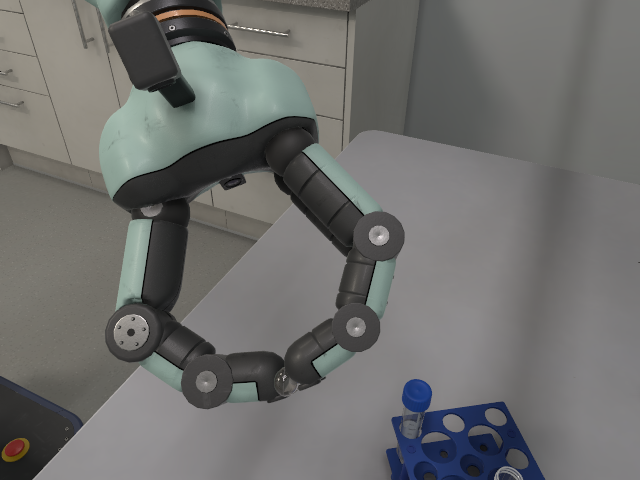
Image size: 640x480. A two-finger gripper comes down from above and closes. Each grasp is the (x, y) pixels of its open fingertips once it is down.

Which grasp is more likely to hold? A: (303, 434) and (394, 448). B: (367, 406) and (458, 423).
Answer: B

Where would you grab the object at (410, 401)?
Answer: [[384, 407], [440, 423]]

